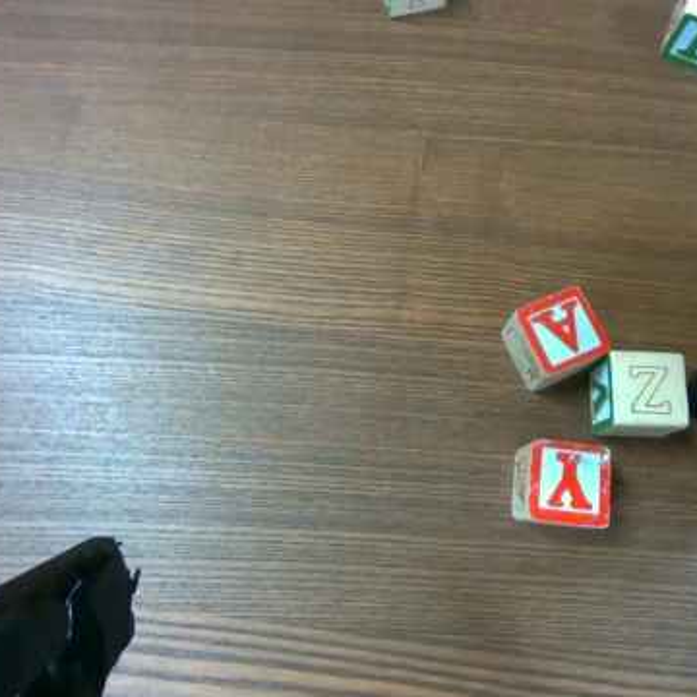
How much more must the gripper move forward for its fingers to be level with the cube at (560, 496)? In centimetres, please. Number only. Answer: 11
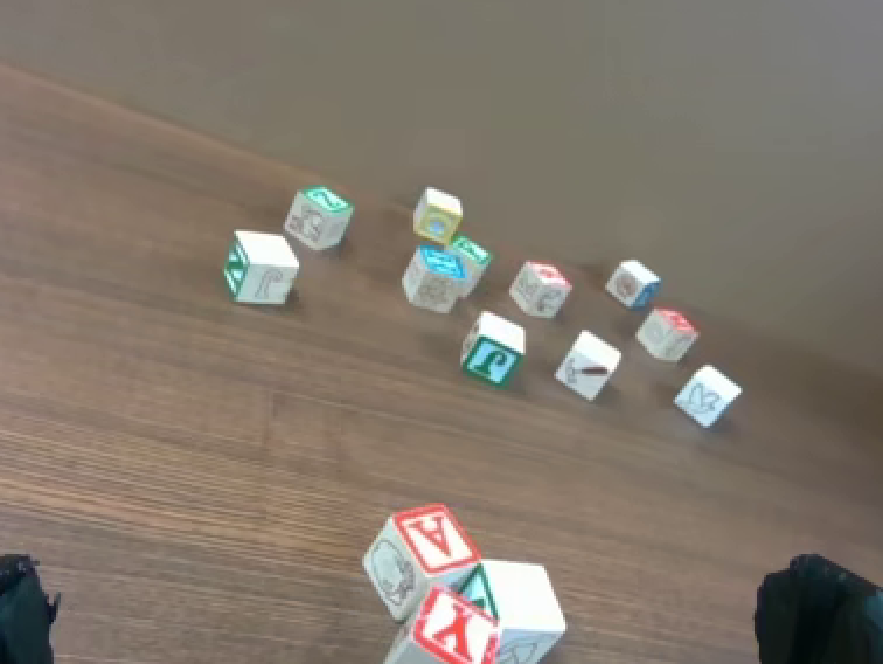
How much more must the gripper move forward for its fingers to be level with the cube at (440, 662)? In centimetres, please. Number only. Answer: 11
